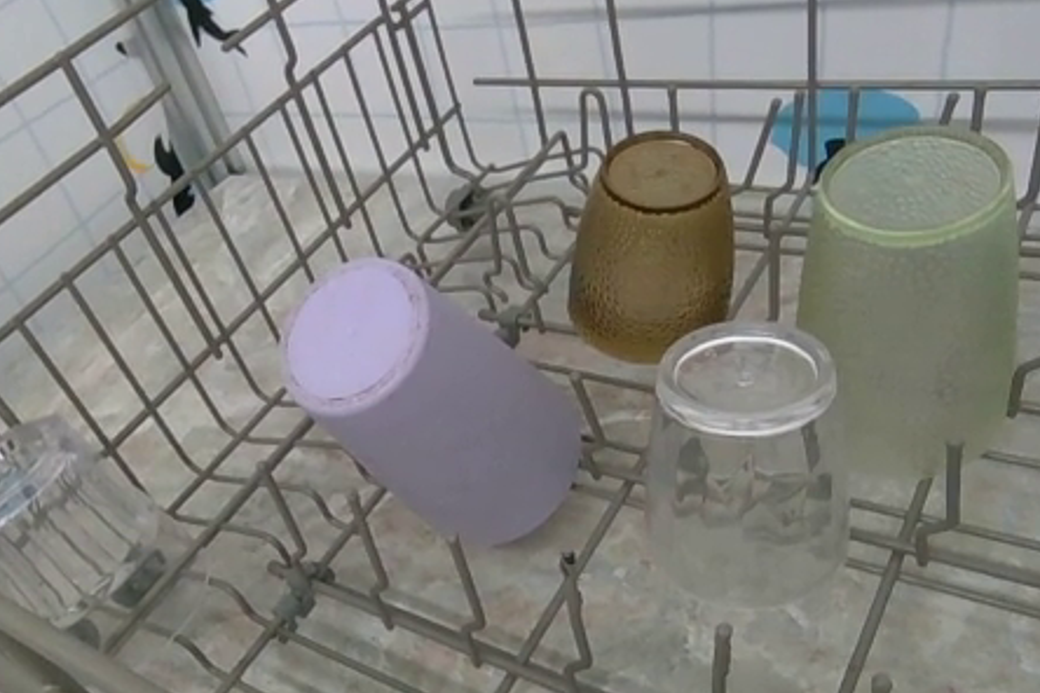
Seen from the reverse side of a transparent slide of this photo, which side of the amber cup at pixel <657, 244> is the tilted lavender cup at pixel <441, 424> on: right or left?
right

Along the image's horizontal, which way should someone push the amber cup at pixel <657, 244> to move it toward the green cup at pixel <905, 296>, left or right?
right

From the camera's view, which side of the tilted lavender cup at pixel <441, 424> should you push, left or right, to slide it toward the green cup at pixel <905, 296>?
left

